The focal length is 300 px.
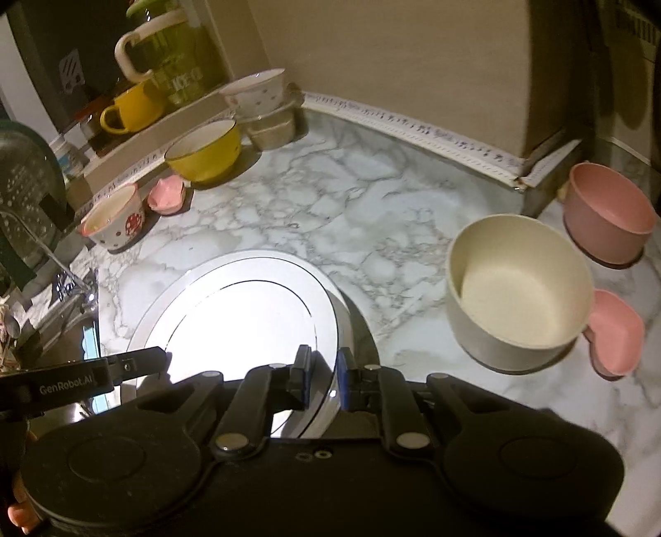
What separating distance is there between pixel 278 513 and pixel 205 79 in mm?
618

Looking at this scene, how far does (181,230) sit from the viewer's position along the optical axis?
1.319 ft

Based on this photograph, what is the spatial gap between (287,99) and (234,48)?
0.526 ft

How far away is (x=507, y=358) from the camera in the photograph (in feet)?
0.540

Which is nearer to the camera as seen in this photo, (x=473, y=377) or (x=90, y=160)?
(x=473, y=377)

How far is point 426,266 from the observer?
0.875 feet

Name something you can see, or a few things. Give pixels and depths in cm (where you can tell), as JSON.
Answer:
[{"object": "pink bowl", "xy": [607, 215]}, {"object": "small pink heart dish", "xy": [615, 335]}, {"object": "cream bowl", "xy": [516, 289], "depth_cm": 22.6}]

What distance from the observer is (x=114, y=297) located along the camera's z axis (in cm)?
35.2

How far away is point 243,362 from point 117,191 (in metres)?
0.448

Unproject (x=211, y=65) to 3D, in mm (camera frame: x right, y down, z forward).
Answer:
(-211, -405, 445)

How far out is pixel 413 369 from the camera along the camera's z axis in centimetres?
21.2

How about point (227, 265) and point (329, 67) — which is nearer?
point (227, 265)

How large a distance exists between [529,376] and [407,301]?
0.388 feet

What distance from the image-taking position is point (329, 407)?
14.3 centimetres

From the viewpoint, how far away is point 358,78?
33.3 centimetres

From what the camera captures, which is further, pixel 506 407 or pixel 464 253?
pixel 464 253

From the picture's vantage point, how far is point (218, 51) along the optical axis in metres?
0.437

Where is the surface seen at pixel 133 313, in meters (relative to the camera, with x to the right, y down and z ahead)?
(-0.230, 0.039, 0.320)
